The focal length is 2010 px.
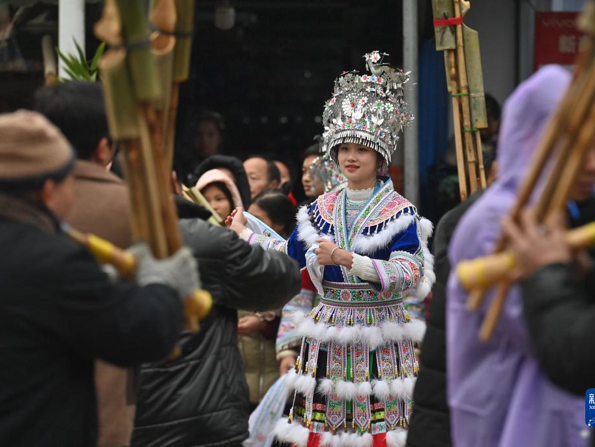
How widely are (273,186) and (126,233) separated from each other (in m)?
8.91

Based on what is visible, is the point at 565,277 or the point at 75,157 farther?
the point at 75,157

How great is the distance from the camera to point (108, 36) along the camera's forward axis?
4.73 m

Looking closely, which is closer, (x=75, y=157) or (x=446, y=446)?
(x=75, y=157)

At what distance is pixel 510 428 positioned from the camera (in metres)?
4.97

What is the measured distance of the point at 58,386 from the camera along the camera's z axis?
5055 mm

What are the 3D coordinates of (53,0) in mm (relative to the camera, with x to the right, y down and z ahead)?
(-1896, -1733, 15614)

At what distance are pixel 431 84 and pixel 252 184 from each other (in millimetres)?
3264

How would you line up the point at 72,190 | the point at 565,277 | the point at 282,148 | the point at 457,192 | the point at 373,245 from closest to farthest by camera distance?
the point at 565,277
the point at 72,190
the point at 373,245
the point at 457,192
the point at 282,148

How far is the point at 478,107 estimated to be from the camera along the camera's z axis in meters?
8.86

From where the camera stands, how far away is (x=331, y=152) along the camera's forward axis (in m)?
10.6

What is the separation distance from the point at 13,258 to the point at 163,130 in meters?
0.70

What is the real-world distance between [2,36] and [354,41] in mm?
4514

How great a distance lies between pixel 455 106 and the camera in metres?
8.96

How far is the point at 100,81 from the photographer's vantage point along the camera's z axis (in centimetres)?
941

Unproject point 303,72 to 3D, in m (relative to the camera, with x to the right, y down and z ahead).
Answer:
(0.06, -1.56, 20.83)

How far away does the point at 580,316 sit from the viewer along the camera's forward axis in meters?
4.26

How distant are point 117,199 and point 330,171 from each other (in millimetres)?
7152

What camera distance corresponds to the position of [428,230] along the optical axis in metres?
10.3

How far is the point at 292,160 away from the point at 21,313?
1604cm

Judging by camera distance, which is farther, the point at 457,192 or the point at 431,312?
the point at 457,192

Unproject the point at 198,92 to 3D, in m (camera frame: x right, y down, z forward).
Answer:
(-0.99, -1.31, 20.15)

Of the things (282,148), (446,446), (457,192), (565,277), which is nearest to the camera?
(565,277)
